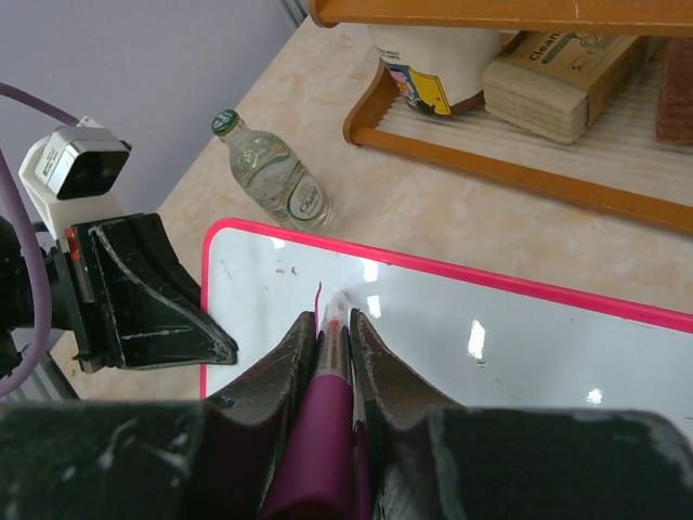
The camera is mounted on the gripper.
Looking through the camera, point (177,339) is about 28.9 cm away.
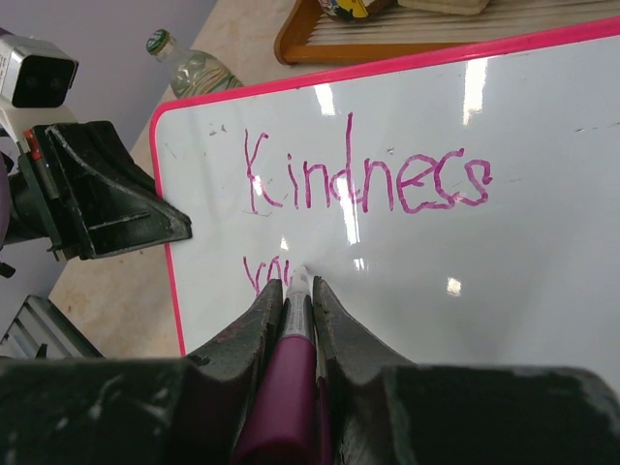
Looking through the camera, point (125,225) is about 28.7 cm away.
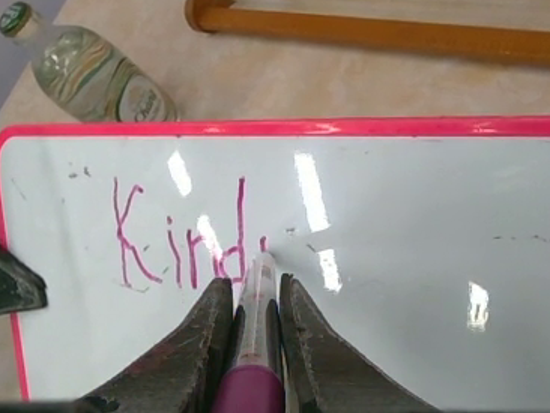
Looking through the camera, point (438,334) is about 18.7 cm away.
